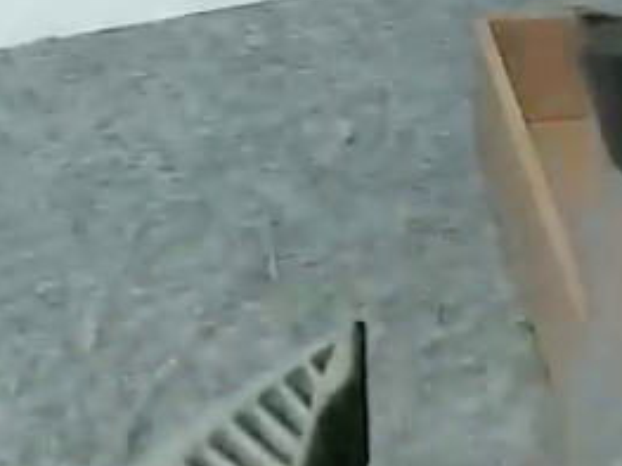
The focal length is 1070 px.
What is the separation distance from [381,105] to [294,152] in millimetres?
48

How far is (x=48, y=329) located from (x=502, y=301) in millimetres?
154

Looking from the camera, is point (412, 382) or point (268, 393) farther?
point (412, 382)

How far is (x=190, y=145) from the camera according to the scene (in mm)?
457

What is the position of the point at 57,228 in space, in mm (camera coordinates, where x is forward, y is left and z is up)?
(423, 94, 2)

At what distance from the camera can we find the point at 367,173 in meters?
0.43

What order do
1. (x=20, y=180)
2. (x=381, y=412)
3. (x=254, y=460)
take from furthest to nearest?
(x=20, y=180), (x=381, y=412), (x=254, y=460)

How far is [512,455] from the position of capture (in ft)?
0.98

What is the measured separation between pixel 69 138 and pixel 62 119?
0.01m

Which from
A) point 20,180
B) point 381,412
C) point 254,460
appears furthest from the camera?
point 20,180

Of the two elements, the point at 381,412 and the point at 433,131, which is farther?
the point at 433,131

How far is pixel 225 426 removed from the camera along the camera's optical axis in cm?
10.8

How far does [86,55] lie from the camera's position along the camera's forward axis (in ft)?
1.70

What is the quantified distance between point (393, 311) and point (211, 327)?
0.06 m

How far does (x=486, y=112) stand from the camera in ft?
1.35

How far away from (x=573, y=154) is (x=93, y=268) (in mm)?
187

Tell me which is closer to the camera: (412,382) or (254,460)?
(254,460)

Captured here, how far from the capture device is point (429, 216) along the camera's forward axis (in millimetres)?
408

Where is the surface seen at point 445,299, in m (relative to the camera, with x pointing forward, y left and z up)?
(0.371, -0.047, -0.023)

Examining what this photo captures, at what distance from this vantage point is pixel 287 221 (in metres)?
0.41

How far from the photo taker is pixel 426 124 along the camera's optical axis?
455 millimetres

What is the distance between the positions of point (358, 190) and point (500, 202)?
6.3 cm

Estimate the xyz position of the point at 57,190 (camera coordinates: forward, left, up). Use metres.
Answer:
(0.441, 0.098, 0.017)
